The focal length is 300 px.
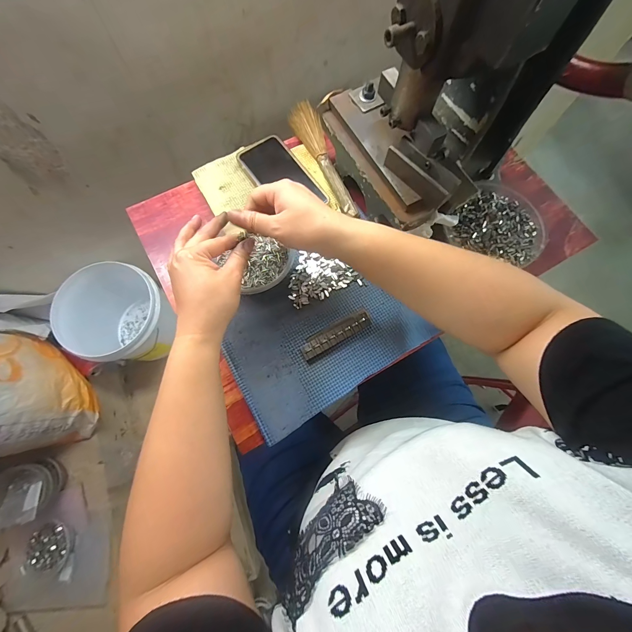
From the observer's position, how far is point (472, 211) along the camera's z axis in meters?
0.424

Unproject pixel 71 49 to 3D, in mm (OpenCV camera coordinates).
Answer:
(-338, -369, 412)

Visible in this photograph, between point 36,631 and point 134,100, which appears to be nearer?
point 134,100

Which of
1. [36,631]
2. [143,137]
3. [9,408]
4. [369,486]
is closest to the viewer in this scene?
[369,486]

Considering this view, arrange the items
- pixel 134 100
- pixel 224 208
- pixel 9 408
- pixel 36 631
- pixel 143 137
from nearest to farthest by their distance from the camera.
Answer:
pixel 224 208, pixel 134 100, pixel 143 137, pixel 9 408, pixel 36 631

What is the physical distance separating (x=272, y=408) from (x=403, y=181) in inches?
12.90

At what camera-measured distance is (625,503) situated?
0.164 m

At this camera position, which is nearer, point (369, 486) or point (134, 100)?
point (369, 486)

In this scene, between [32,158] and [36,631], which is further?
[36,631]

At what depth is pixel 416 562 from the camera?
196 mm

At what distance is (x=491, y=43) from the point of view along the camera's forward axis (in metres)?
0.229

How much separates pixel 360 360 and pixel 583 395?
0.221m

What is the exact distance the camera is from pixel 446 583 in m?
0.187

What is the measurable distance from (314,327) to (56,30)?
0.515 metres

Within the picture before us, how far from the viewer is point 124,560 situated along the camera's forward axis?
0.233 meters

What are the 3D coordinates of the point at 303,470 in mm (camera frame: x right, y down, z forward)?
(-20, 252, 484)

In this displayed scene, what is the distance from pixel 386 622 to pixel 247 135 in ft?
2.452

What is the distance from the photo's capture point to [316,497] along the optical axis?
36.0cm

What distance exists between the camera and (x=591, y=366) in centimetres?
22.7

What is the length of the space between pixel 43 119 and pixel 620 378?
793 millimetres

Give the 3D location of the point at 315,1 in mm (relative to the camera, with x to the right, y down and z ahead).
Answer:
(-1, -492, 465)

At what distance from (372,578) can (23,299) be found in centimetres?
107.8

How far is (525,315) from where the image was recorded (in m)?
0.273
